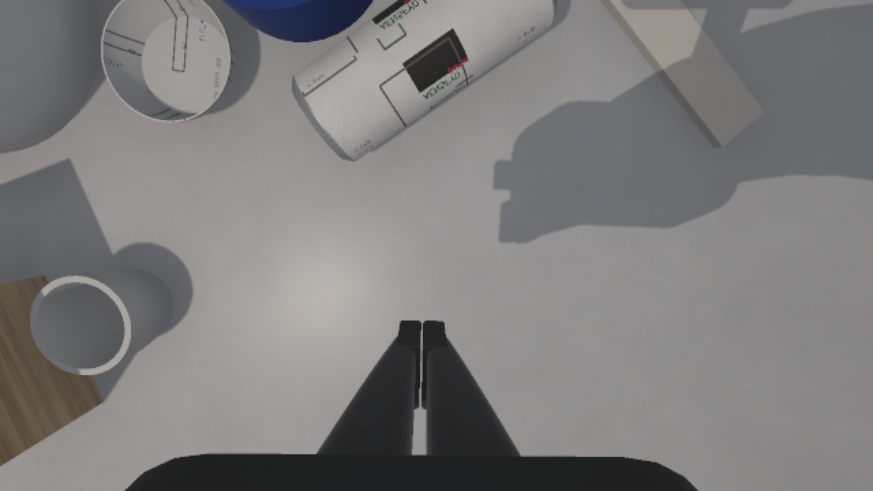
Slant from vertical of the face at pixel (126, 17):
16 deg
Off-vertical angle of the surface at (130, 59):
24 deg
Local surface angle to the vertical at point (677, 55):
90 deg
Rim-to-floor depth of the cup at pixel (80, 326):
1.5 inches
